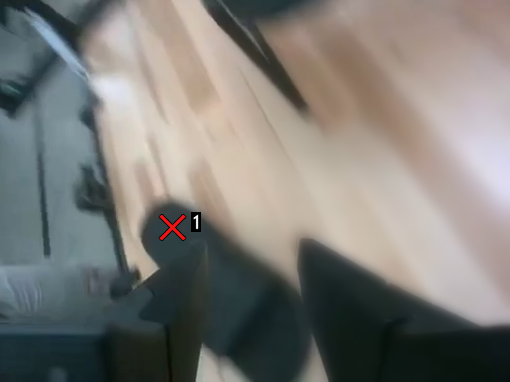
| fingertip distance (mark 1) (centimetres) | 32.0 |
